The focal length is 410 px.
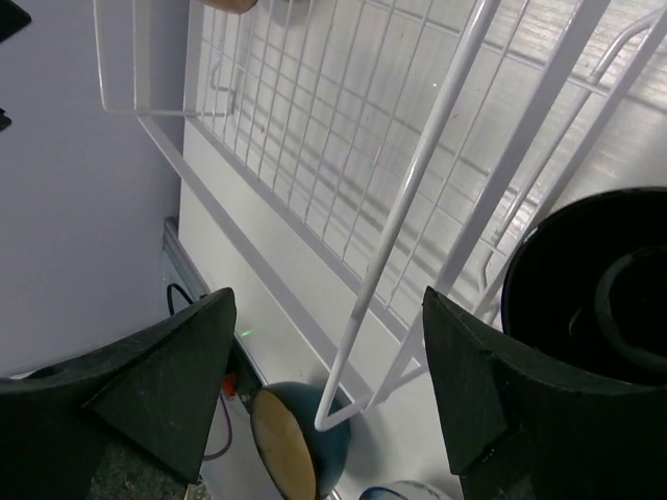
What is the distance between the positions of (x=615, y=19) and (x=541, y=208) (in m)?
0.095

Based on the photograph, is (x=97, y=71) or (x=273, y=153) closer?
(x=273, y=153)

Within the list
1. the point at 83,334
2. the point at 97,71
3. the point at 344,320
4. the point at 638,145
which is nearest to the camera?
the point at 638,145

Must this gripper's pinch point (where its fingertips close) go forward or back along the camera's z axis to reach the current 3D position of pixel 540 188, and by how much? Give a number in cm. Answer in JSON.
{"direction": "forward", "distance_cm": 8.1}

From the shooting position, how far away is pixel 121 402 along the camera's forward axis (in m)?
0.074

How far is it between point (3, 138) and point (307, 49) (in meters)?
0.465

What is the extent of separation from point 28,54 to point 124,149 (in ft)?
0.558

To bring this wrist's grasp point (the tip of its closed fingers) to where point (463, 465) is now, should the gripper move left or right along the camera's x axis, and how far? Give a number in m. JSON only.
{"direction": "right", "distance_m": 0.035}

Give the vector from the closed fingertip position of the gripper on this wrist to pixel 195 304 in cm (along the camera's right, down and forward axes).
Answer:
(-3.9, -0.1, -2.6)

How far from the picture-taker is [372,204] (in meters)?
0.338

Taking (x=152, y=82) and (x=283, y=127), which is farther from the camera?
(x=152, y=82)

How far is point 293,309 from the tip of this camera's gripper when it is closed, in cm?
11.8

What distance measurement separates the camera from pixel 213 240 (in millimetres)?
620

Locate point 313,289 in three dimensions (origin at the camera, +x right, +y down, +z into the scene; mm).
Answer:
(-30, 43, 430)

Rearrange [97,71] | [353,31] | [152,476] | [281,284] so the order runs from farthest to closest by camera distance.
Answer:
[97,71] → [353,31] → [281,284] → [152,476]

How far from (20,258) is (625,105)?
812mm

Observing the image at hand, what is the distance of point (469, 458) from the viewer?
0.093 meters

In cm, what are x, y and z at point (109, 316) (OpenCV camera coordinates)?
(-47.6, 14.0, 83.4)

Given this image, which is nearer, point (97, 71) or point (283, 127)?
point (283, 127)

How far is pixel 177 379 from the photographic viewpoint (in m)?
0.098

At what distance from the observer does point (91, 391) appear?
0.065 metres

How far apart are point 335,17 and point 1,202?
1.872ft

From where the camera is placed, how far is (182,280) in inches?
29.21

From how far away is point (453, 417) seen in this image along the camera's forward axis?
10.6cm

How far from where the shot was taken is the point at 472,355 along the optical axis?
9.1 cm

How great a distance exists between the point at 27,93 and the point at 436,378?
650 mm

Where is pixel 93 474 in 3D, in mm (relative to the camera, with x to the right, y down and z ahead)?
(-42, 39, 69)
